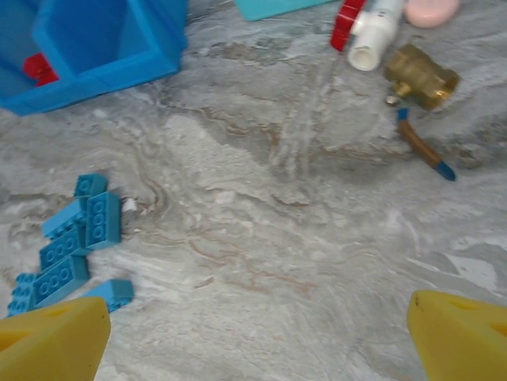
Answer true or false: the brass fitting is to the left of the blue brick at (104,208).
Options: false | true
false
Picture a shutter sliding down over the image from the top. Which gets covered first: the brass fitting or the blue brick at (104,208)?
Options: the brass fitting | the blue brick
the brass fitting
Suppose the wrist-camera picture is spun 180 degrees. Of the blue brick at (104,208) or the brass fitting, which ends up closer to the image's top?
Options: the brass fitting | the blue brick
the blue brick
Is the list [the brass fitting, the blue brick at (104,208)] already sorted by image x from smallest to largest, with x growing rightward?
Options: yes | no
no
